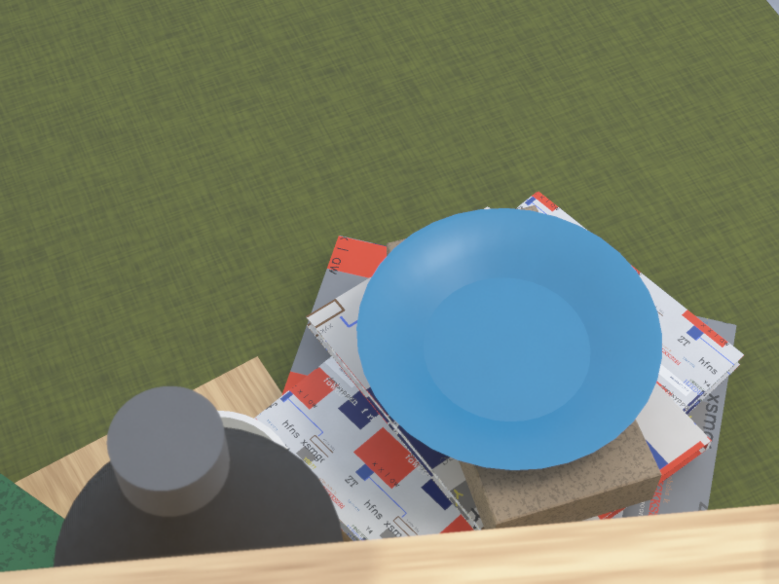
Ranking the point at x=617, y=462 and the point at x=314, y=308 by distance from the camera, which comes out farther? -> That's the point at x=314, y=308.
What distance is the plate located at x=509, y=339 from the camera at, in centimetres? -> The camera is 65.3 cm from the plate located at x=509, y=339.
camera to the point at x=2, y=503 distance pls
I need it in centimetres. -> Approximately 65.2 cm.
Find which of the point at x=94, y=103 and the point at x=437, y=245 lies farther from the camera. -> It would be the point at x=94, y=103.
